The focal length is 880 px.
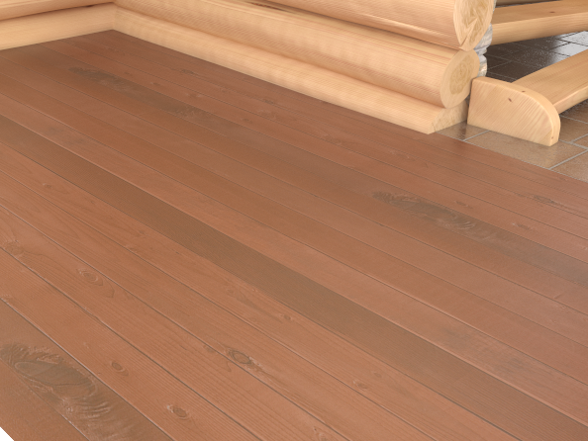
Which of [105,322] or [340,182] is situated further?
[340,182]

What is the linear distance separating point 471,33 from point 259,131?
126 centimetres

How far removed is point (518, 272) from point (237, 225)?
1.18 meters

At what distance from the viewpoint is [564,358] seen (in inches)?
120

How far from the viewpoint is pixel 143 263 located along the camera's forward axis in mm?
3493

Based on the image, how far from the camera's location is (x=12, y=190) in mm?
4053

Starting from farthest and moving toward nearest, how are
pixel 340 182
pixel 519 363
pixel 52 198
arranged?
pixel 340 182 > pixel 52 198 > pixel 519 363

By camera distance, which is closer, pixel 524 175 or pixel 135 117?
pixel 524 175

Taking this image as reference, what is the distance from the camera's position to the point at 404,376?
2.91 meters

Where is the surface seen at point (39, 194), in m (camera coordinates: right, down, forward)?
(-1.19, -0.12, 4.03)

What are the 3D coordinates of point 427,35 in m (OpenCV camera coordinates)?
(0.73, -1.02, 4.83)

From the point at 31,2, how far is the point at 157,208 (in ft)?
9.88

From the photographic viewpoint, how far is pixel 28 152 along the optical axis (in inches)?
176

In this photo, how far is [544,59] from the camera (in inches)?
253

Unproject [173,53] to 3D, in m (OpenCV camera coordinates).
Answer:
(-0.86, -1.20, 6.23)

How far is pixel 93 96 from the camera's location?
5317 millimetres

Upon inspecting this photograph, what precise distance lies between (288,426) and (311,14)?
11.4 ft

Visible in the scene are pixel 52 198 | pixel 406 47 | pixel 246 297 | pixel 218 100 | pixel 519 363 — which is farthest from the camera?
pixel 218 100

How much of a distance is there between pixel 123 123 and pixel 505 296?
2.47m

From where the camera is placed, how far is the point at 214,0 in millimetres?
6025

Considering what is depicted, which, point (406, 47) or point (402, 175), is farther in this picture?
point (406, 47)

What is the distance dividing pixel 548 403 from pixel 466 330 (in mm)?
434

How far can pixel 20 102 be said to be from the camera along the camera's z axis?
17.0 feet
